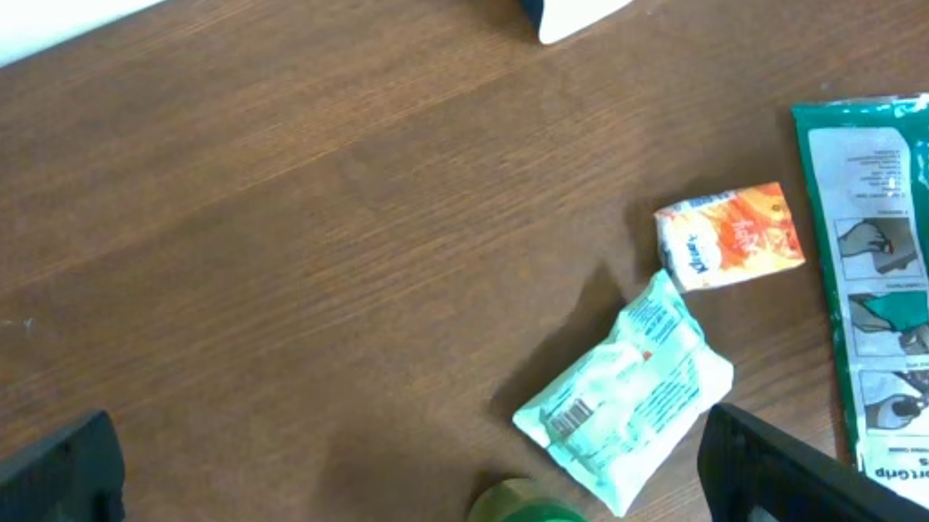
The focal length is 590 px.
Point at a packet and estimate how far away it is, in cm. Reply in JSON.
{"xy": [607, 419], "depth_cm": 34.1}
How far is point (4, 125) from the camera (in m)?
0.39
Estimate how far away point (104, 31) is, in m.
0.41
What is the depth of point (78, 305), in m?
0.37
